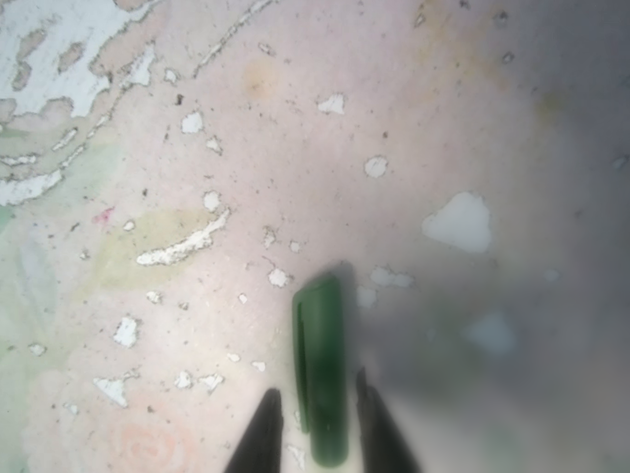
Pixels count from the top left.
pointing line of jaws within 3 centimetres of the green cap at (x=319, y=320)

yes

